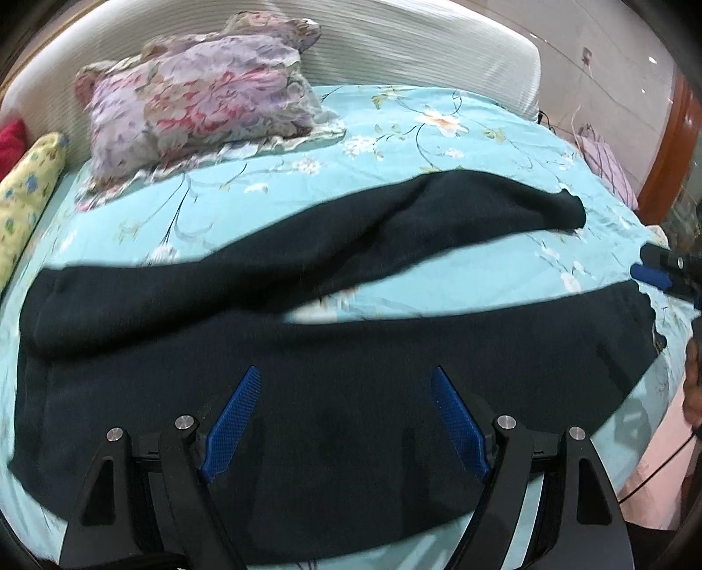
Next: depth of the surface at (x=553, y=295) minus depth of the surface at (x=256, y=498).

Around 8.4 cm.

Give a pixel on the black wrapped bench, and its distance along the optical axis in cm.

Not visible.

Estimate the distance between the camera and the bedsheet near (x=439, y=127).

Around 39.2 cm.

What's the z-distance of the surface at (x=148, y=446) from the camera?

Around 6.0 cm.

